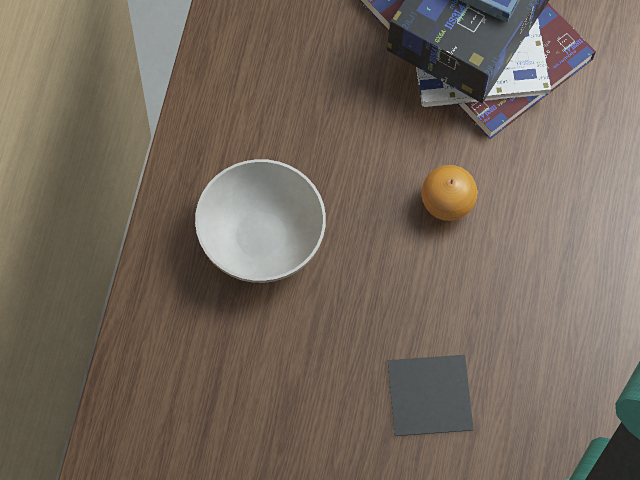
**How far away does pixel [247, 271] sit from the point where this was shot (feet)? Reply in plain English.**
Seen from the camera, pixel [247, 271] lies at a depth of 6.3 ft.

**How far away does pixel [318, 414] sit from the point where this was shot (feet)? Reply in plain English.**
Seen from the camera, pixel [318, 414] lies at a depth of 6.2 ft.

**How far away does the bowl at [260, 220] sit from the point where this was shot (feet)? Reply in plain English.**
Seen from the camera, the bowl at [260, 220] lies at a depth of 6.4 ft.

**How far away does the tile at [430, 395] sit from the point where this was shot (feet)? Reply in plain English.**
Seen from the camera, the tile at [430, 395] lies at a depth of 6.2 ft.

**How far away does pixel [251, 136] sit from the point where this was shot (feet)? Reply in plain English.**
Seen from the camera, pixel [251, 136] lies at a depth of 6.5 ft.

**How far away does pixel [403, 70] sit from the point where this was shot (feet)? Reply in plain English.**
Seen from the camera, pixel [403, 70] lies at a depth of 6.6 ft.

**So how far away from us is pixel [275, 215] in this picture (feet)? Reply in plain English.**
Pixel [275, 215] has a depth from the camera of 6.4 ft.

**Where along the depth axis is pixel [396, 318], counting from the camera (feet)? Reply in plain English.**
From the lens, pixel [396, 318] is about 6.3 ft away.

